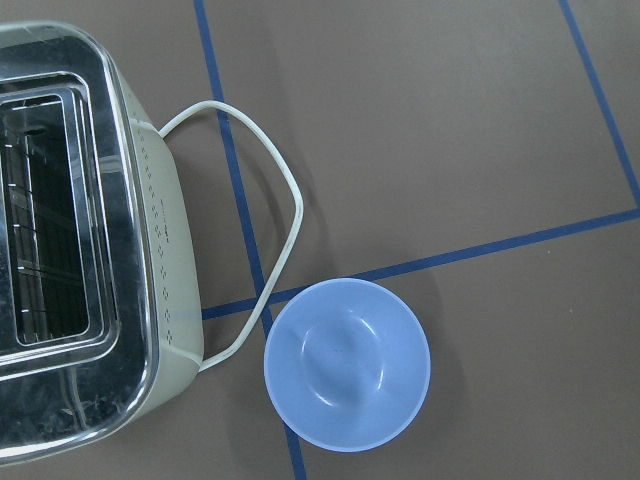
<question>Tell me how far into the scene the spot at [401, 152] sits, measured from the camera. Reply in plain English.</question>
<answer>Depth: 474 millimeters.</answer>
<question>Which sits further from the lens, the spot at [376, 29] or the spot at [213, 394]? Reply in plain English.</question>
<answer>the spot at [376, 29]</answer>
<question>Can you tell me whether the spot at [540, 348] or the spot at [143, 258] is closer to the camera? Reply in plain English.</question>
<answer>That's the spot at [143, 258].</answer>
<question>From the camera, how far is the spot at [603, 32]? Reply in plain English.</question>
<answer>517 millimeters or so.</answer>
